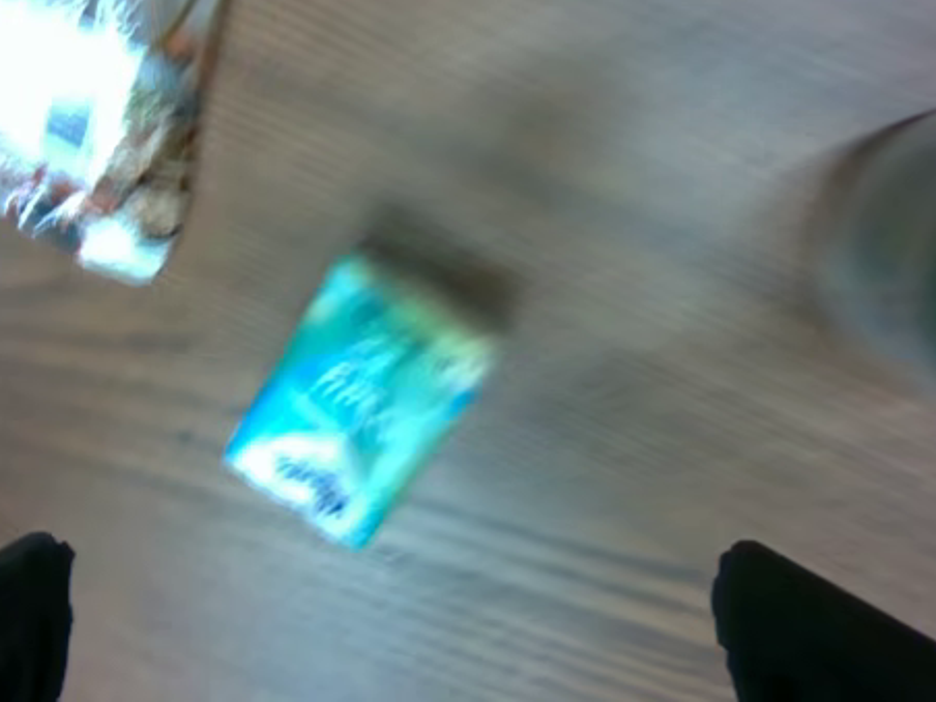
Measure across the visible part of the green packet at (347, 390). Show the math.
Real size: about 4.8 cm
Edge pixels: (286, 352), (434, 444)
Apparent size = sqrt((434 - 286)^2 + (444 - 352)^2) = 174 px
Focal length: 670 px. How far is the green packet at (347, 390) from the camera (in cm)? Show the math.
Distance from the camera = focal length * real size / apparent size = 670 * 4.8 / 174 = 18.5 cm
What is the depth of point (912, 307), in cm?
12.9
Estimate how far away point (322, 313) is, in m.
0.182
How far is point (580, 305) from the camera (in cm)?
19.3
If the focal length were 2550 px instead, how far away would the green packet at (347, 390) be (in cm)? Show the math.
Distance from the camera = focal length * real size / apparent size = 2550 * 4.8 / 174 = 70.3 cm
